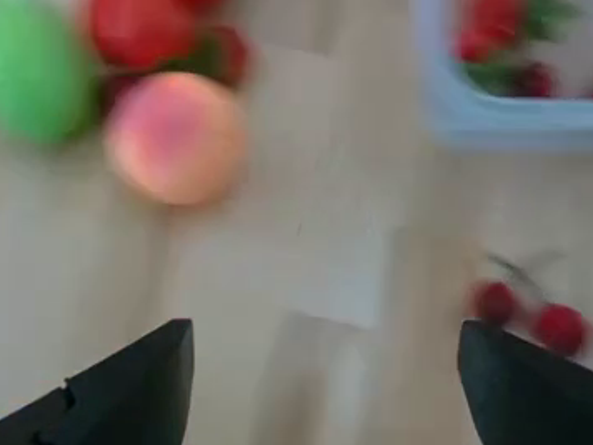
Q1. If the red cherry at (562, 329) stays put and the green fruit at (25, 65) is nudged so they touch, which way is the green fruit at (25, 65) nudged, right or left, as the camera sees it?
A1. right

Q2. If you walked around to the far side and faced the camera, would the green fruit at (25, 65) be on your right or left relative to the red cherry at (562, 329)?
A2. right

